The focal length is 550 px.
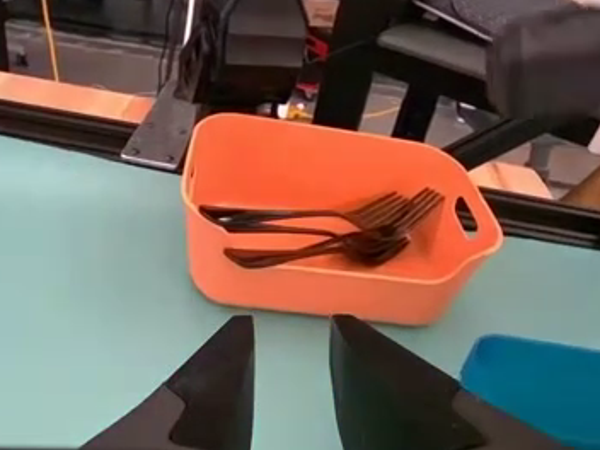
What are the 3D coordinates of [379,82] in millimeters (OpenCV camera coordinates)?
(111, -205, 819)

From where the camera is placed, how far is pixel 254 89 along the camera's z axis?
42.7 centimetres

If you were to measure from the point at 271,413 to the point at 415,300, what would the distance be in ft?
0.392

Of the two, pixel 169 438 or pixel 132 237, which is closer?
pixel 169 438

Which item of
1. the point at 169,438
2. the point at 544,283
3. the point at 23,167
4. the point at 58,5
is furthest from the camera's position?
the point at 58,5

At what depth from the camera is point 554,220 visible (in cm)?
53.5

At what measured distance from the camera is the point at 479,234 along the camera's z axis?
0.379 m

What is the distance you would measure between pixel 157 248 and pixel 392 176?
0.634 ft

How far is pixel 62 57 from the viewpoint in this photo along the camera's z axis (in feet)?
8.477

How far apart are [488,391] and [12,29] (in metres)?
3.031

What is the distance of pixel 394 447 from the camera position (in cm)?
7.3

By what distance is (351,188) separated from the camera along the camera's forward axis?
45.4cm

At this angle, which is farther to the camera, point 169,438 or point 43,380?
point 43,380

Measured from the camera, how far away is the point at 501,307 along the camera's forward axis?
42.9 cm

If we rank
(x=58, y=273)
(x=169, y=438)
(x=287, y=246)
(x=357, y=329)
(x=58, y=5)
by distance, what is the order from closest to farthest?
(x=169, y=438) → (x=357, y=329) → (x=58, y=273) → (x=287, y=246) → (x=58, y=5)

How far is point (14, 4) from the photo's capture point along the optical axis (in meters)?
2.694

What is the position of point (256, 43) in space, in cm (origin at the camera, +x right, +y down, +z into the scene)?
(-3.3, -13.3, 40.6)

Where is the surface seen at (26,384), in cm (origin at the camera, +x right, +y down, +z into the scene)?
(-14.9, 8.7, 28.4)

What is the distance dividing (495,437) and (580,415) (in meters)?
0.307

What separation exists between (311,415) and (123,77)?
8.155 ft

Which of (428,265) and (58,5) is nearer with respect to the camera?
(428,265)

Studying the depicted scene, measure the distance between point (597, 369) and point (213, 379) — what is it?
29.7 centimetres

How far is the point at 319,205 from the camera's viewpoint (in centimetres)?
45.8
